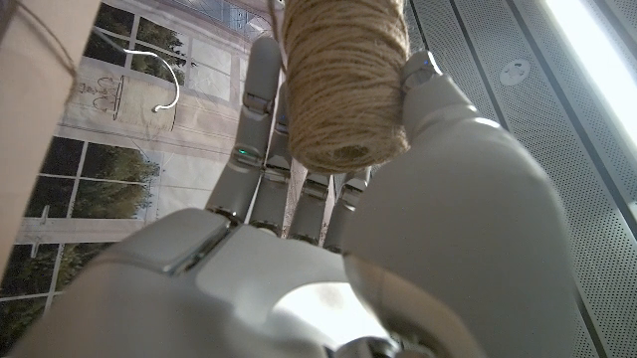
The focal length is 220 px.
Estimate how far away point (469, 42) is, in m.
1.212
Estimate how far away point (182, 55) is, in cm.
61.8
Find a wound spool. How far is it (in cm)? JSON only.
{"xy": [343, 85], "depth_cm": 9.1}
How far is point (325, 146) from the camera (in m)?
0.095
